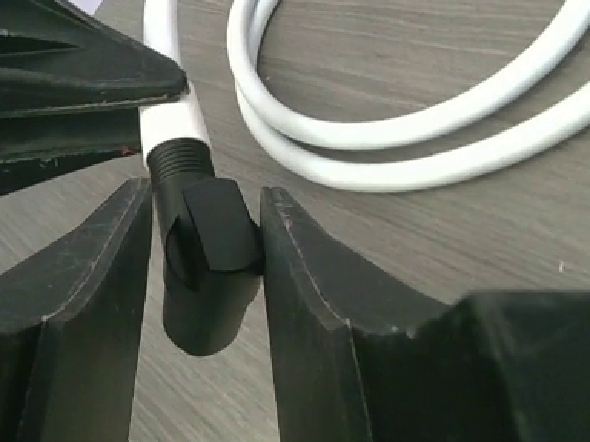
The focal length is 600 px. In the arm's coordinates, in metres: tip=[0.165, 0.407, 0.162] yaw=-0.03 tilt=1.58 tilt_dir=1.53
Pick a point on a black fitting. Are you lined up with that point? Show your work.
Black fitting: pixel (209, 237)
Spot straight below the gripper: (208, 209)
Offset right in the image ≈ 0.000 m
Offset up in the image ≈ -0.008 m
Image right, in the arm's axes = (cos(yaw), sin(yaw)) = (cos(-0.03), sin(-0.03)) = (1.000, -0.030)
Image up, in the arm's axes = (-sin(yaw), cos(yaw)) = (0.030, 1.000)
Move = offset right * image right + offset up * image up = 0.000 * (1.000, -0.030) + (-0.008) * (0.030, 1.000) = (0.000, -0.008) m
Target = tip + move = (0.165, 0.407) + (0.000, -0.008) = (0.165, 0.399) m
Distance to move = sqrt(0.000^2 + (-0.008)^2) = 0.008 m
Lined up (within 0.02 m)? 0.008 < 0.02, so yes
